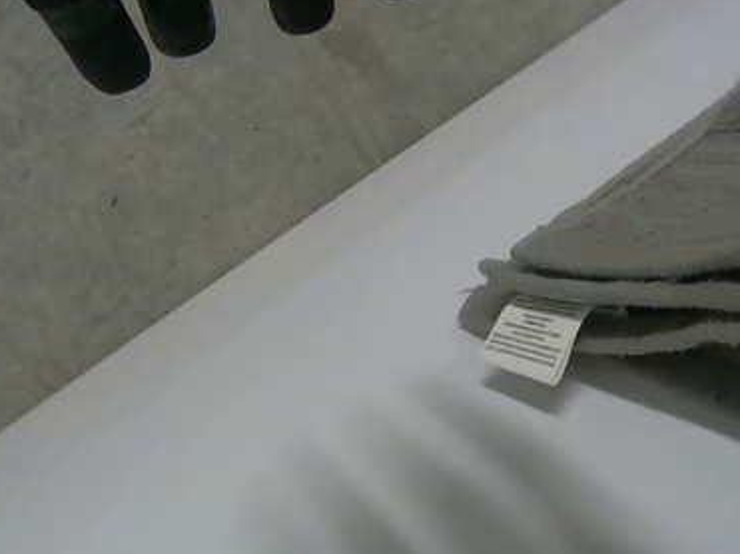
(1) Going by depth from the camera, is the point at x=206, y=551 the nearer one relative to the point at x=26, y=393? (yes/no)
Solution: yes
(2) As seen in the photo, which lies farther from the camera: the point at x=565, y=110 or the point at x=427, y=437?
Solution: point at x=565, y=110
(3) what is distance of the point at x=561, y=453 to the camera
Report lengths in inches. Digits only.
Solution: 9.1
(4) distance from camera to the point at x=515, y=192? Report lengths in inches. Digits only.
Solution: 17.5
